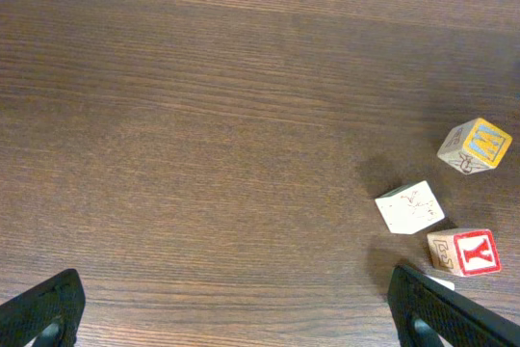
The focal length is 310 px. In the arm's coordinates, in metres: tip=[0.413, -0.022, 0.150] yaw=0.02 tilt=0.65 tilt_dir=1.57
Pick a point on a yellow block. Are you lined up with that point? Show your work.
Yellow block: at (489, 140)
Where the gripper would land if lowered vertically: (234, 253)
Error right in the picture: about 0.197 m
Error up in the picture: about 0.088 m
Picture right, in the arm's axes = (cos(yaw), sin(yaw)) = (cos(0.02), sin(0.02)) = (1.000, 0.020)
Picture up, in the arm's axes = (-sin(yaw), cos(yaw)) = (-0.020, 1.000)
Move = error right * picture right + error up * picture up = 0.197 * (1.000, 0.020) + 0.088 * (-0.020, 1.000) = (0.195, 0.092) m
Target = tip + move = (0.413, -0.022) + (0.195, 0.092) = (0.608, 0.070) m
Length of the move = sqrt(0.195^2 + 0.092^2) = 0.216 m
Lined up (within 0.02 m)? 0.216 >= 0.02, so no
